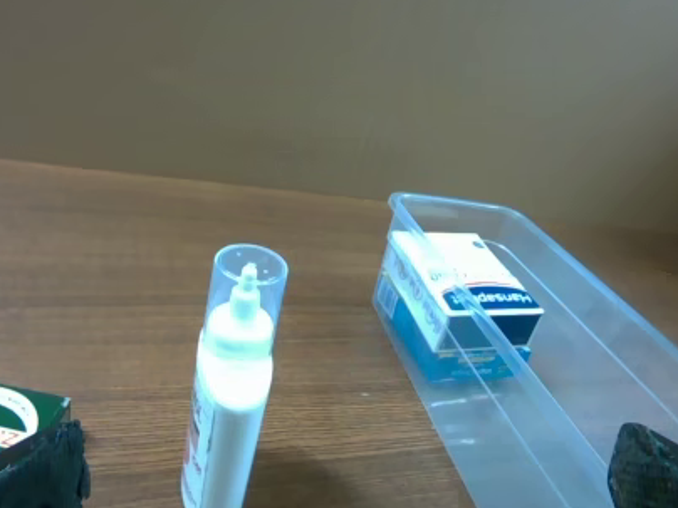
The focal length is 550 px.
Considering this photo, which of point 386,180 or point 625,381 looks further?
point 386,180

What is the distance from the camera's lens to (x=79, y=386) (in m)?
0.32

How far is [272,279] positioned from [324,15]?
16.39 inches

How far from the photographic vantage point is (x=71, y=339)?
1.154ft

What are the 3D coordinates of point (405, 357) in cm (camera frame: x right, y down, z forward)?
(5.0, 7.8, 40.7)

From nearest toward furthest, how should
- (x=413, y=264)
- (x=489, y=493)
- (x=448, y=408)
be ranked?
(x=489, y=493) → (x=448, y=408) → (x=413, y=264)

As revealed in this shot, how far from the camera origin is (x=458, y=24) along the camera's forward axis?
591 millimetres

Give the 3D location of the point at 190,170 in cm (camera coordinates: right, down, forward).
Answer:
(-16.2, -9.2, 60.0)

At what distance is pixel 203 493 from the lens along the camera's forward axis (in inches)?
9.64

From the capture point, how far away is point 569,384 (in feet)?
1.34

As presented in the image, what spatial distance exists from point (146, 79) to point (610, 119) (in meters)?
0.58

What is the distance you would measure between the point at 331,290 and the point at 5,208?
0.935 ft

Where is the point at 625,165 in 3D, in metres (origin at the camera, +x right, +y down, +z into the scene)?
(0.410, -0.127, 0.768)

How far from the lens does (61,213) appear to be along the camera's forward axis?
0.48m

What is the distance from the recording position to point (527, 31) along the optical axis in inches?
24.22

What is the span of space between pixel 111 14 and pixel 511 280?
0.42 m

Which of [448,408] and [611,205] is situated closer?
[448,408]

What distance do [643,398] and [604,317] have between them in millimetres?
60

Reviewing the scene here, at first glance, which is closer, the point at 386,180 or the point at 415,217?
the point at 415,217

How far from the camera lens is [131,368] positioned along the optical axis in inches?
13.55

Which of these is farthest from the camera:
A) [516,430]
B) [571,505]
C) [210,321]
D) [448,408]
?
[448,408]

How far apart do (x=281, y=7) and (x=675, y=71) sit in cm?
52.4

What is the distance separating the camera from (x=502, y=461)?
0.950 feet
